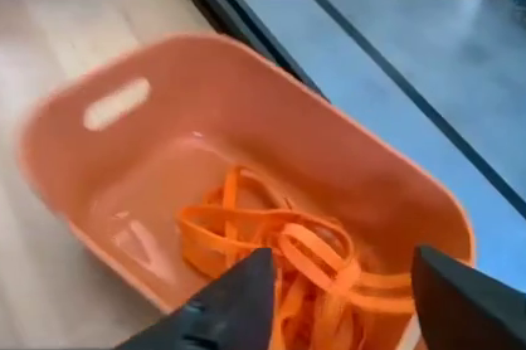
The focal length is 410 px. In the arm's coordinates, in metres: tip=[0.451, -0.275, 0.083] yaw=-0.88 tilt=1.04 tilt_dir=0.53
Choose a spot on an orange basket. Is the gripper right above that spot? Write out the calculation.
Orange basket: pixel (218, 113)
Where the gripper would land: (285, 345)
Error right in the picture: about -0.039 m
Error up in the picture: about 0.104 m
Picture right, in the arm's axes = (cos(yaw), sin(yaw)) = (cos(-0.88), sin(-0.88)) = (0.637, -0.771)
Picture up, in the arm's axes = (-sin(yaw), cos(yaw)) = (0.771, 0.637)
Move = error right * picture right + error up * picture up = -0.039 * (0.637, -0.771) + 0.104 * (0.771, 0.637) = (0.055, 0.096) m
New position = tip + move = (0.451, -0.275) + (0.055, 0.096) = (0.506, -0.179) m
Distance to move = sqrt(0.055^2 + 0.096^2) = 0.111 m
Lined up (within 0.02 m)? 0.111 >= 0.02, so no
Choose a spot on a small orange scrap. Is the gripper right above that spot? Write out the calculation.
Small orange scrap: pixel (332, 297)
Where the gripper would land: (285, 345)
Error right in the picture: about 0.015 m
Error up in the picture: about 0.015 m
Picture right, in the arm's axes = (cos(yaw), sin(yaw)) = (cos(-0.88), sin(-0.88)) = (0.637, -0.771)
Picture up, in the arm's axes = (-sin(yaw), cos(yaw)) = (0.771, 0.637)
Move = error right * picture right + error up * picture up = 0.015 * (0.637, -0.771) + 0.015 * (0.771, 0.637) = (0.021, -0.002) m
New position = tip + move = (0.451, -0.275) + (0.021, -0.002) = (0.472, -0.277) m
Distance to move = sqrt(0.021^2 + (-0.002)^2) = 0.021 m
Lined up (within 0.02 m)? 0.021 >= 0.02, so no
